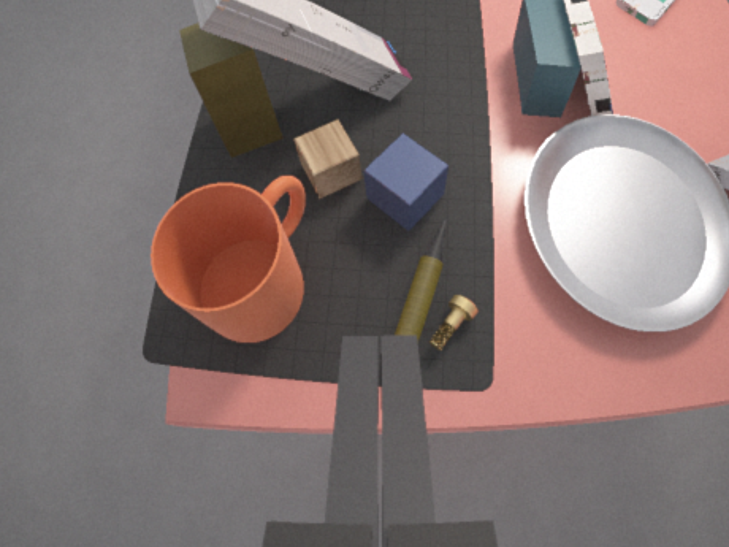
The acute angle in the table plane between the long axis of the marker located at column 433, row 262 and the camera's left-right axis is 70°.
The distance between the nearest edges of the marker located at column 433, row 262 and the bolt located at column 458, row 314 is 6 millimeters.
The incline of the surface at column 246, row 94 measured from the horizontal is 90°.
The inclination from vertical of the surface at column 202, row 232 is 1°.
